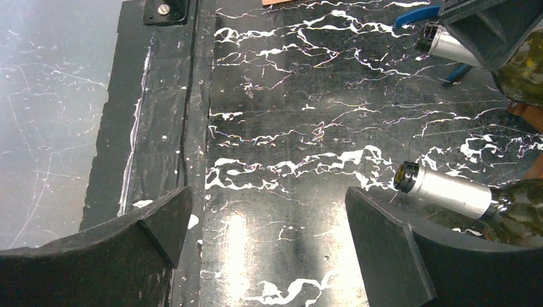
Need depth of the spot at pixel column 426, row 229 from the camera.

I'd say 85 millimetres.

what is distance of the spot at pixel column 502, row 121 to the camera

Maybe 332 millimetres.

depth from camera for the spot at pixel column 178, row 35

About 424 millimetres from the camera.

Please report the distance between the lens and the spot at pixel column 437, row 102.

About 348 millimetres.

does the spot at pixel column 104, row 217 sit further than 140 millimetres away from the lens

Yep

